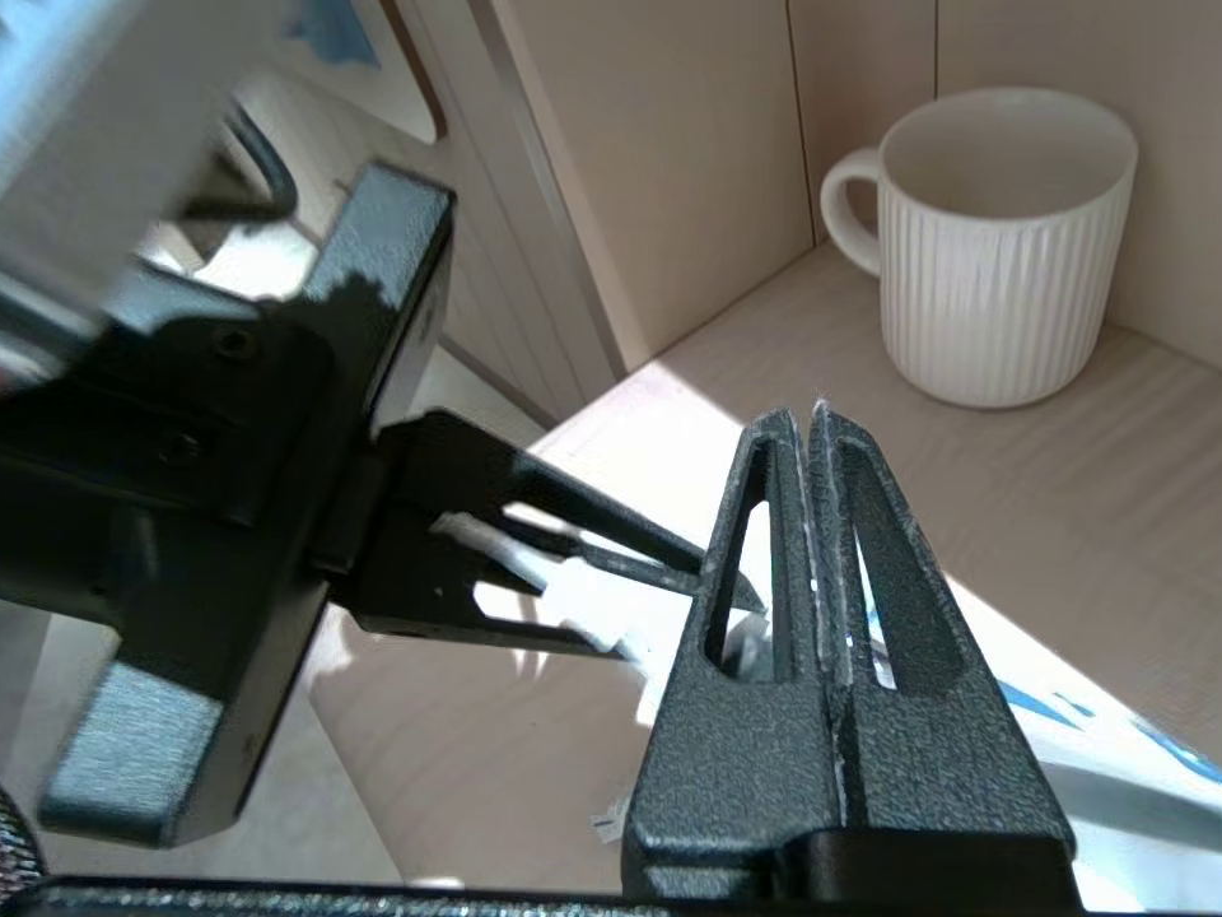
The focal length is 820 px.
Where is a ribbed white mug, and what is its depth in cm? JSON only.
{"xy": [997, 241], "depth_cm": 27.5}
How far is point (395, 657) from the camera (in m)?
0.316
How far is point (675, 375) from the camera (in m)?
0.384
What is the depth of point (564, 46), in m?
0.290
